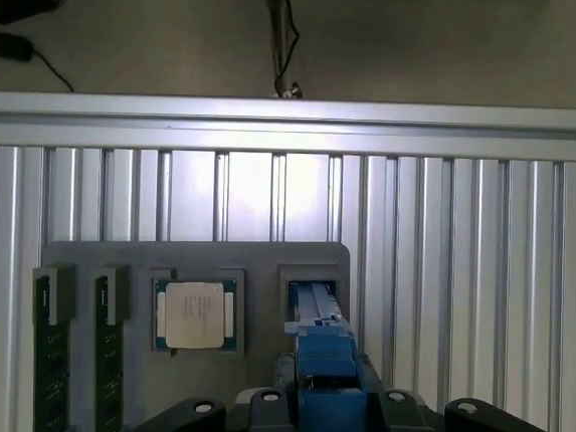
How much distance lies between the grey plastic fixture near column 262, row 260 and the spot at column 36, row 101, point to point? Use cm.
Around 19.1 cm.
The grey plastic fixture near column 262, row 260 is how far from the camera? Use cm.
Around 26.6 cm.
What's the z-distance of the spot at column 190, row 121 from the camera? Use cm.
Around 27.6 cm.
